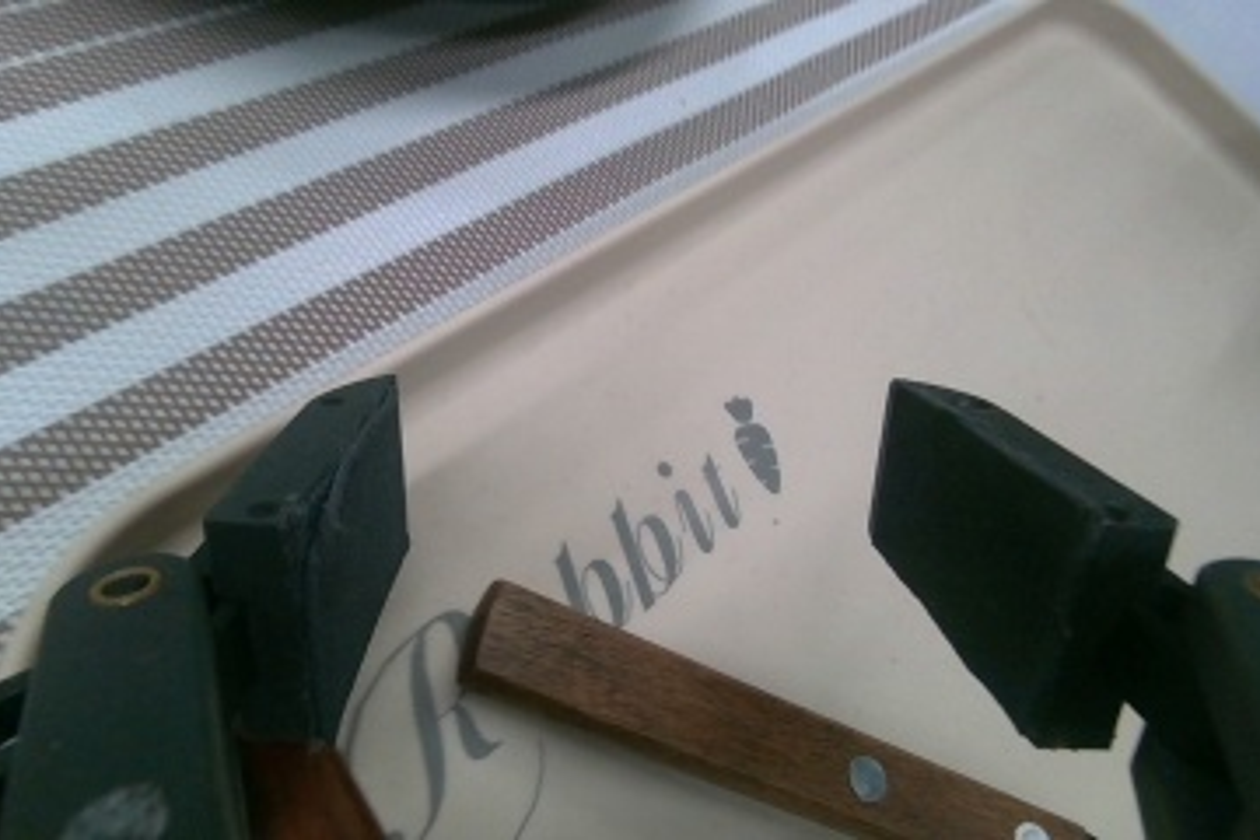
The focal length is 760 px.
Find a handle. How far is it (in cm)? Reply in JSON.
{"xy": [551, 656], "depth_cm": 11.3}
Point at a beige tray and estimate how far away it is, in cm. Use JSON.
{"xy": [1020, 236], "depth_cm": 20.8}
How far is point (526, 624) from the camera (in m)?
0.114
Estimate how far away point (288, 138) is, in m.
0.150
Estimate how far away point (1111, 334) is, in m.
0.202
